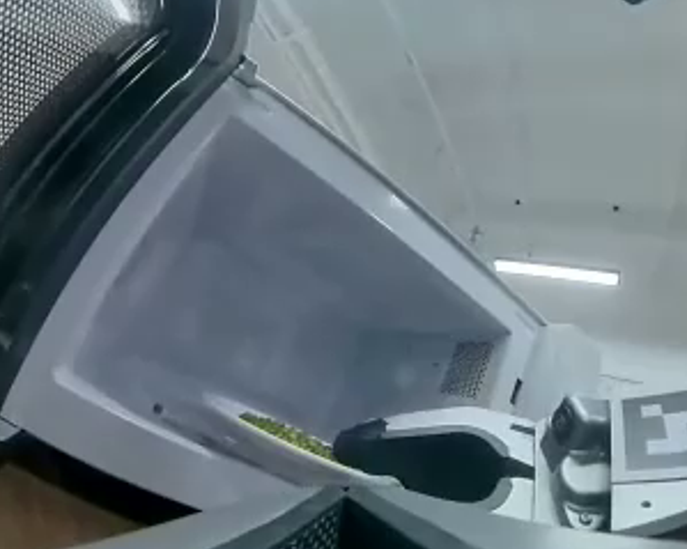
How far away from the viewer does the spot at pixel (633, 499) sit? Answer in centimeters. Number only. 8.1
Along the viewing direction, how far away is the spot at pixel (67, 228)? Answer in centimeters. Number only. 12.6
Measured from the camera, is the spot at pixel (180, 63) farther than the spot at pixel (456, 405)? No.
